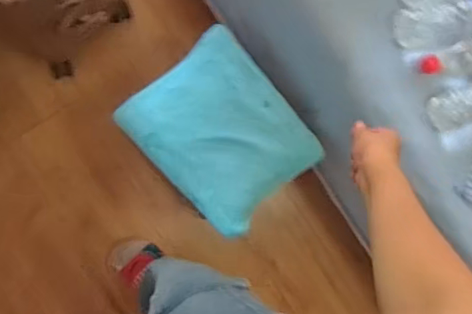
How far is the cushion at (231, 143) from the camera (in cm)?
104.8
